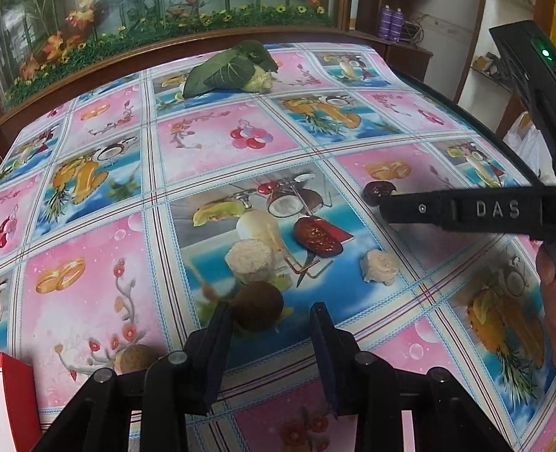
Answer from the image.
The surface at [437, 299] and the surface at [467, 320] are 0.029 metres apart.
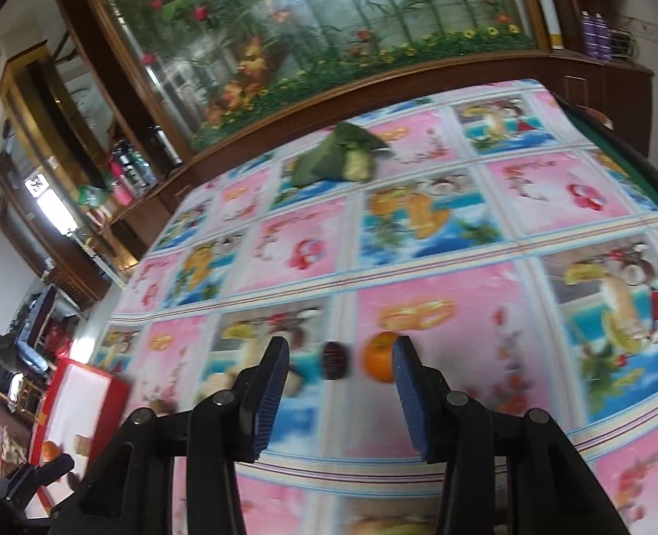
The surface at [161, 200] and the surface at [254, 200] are 1.195 metres apart.
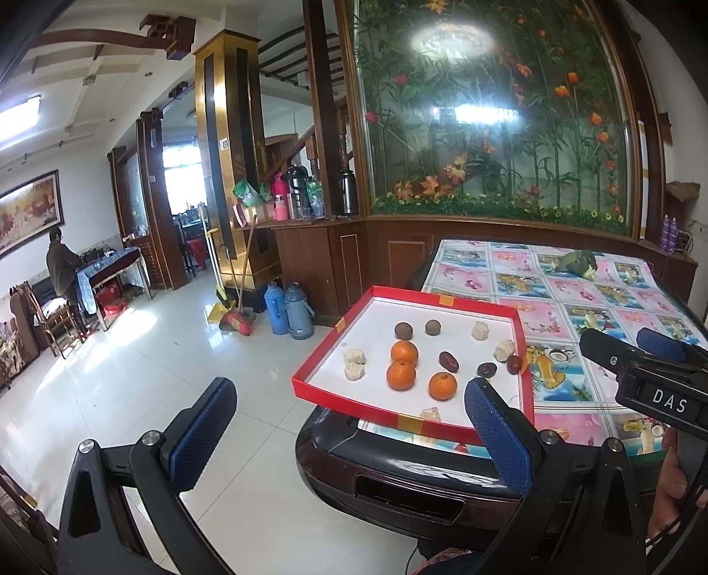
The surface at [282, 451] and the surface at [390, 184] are 1.554 metres apart.
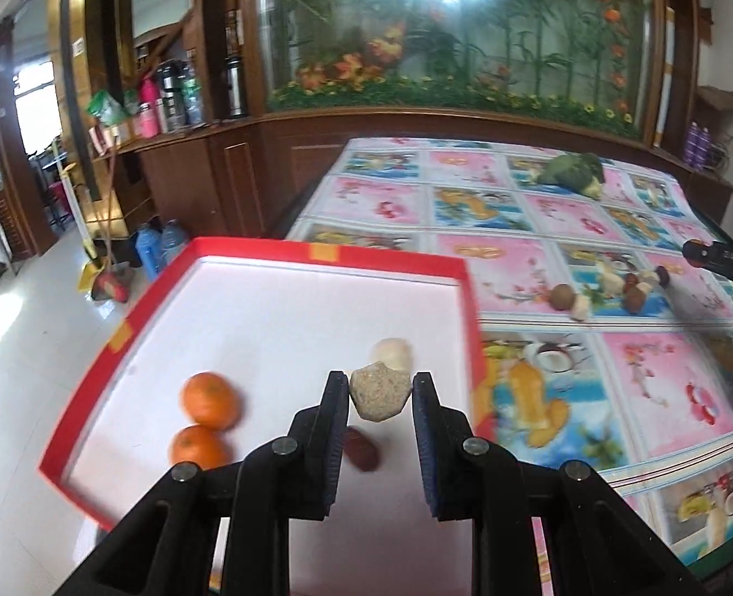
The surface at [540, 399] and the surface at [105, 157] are 2.000 metres apart.
